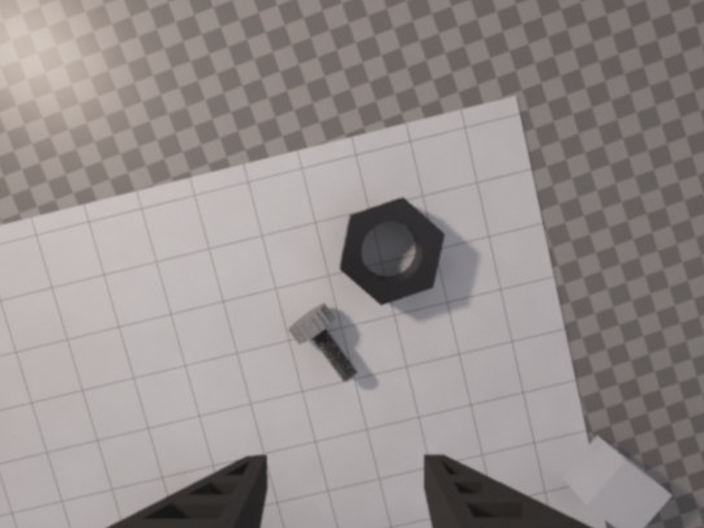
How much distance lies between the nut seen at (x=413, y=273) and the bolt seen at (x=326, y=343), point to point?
0.047 metres
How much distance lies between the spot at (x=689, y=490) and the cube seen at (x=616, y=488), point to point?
0.056 metres
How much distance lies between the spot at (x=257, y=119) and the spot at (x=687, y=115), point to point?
0.184 metres
